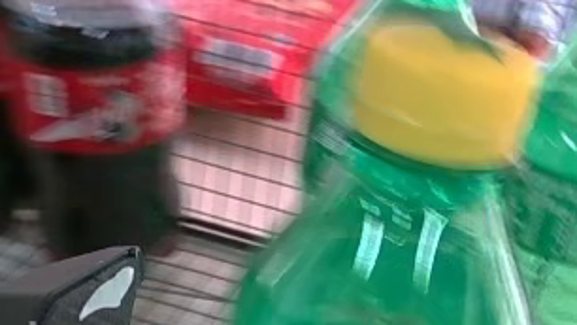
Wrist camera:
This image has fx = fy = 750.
Q: Could a parallel gripper set to 3 cm close around the yellow cap near [438, 101]? Answer in JSON.
A: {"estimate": true}
Q: What size is the yellow cap near [438, 101] along its longest edge in centimetres? Roughly is fine. Answer in JSON.
A: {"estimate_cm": 3}
Q: What distance separates the yellow cap near [438, 101] from the camera in centimetres? Roughly is fine. Answer in JSON.
A: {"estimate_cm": 11}
